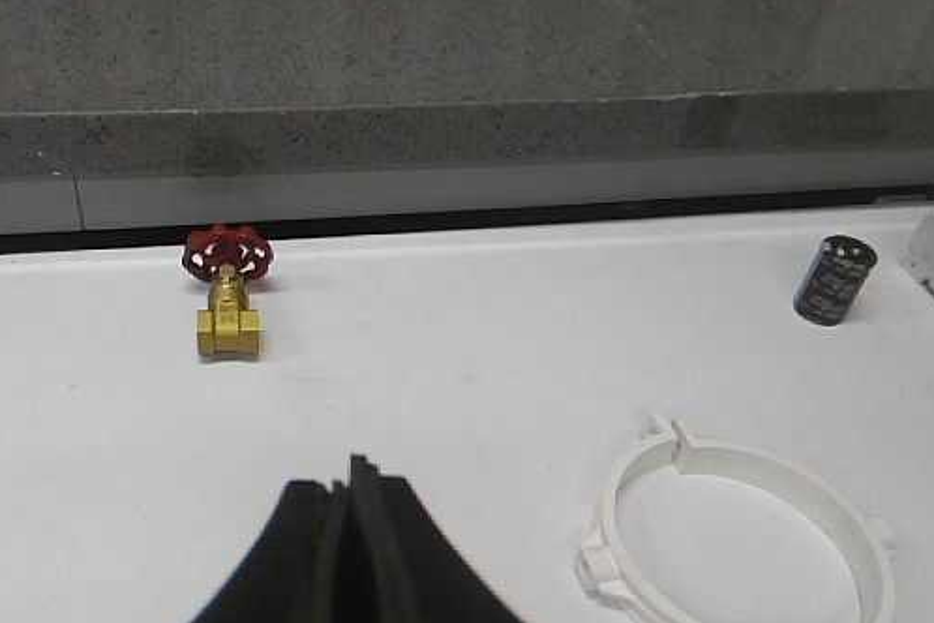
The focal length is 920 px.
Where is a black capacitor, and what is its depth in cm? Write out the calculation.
Pixel: (843, 261)
Opposite edges: (814, 322), (856, 238)
Apparent size = √((856 - 814)² + (322 - 238)²) = 94 px
True size ≈ 5.3 cm
Distance from the camera = focal length × true size / apparent size = 920 × 5.3 / 94 = 51.9 cm
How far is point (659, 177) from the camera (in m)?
0.611
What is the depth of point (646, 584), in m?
0.396
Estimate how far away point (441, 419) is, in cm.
48.5
